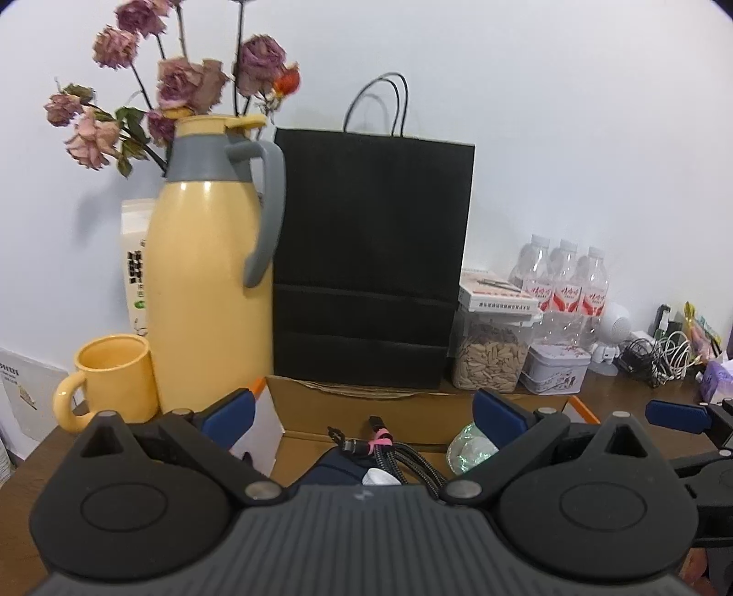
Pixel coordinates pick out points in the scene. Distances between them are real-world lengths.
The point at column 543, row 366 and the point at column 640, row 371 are 30 cm apart.
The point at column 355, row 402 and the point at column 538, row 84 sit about 58 cm from each other.
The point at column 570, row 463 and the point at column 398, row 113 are 53 cm apart.
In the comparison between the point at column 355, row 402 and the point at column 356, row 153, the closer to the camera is the point at column 355, row 402.
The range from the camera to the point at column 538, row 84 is 44 cm.
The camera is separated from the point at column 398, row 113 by 47 cm.
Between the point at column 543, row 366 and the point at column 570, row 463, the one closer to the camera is the point at column 570, row 463.
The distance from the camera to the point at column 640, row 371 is 51 cm.
